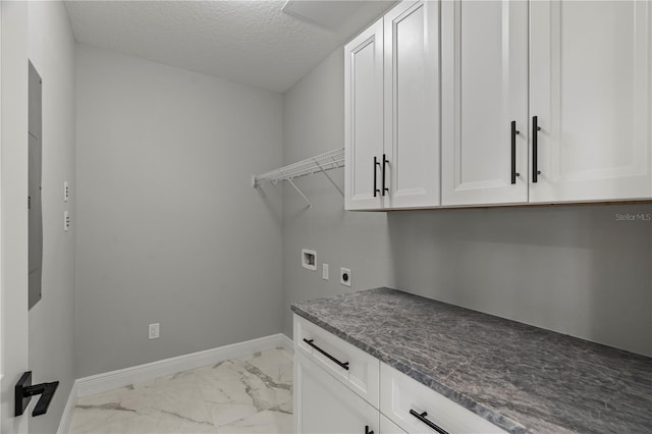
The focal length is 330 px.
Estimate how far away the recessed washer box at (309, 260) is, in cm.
277.7
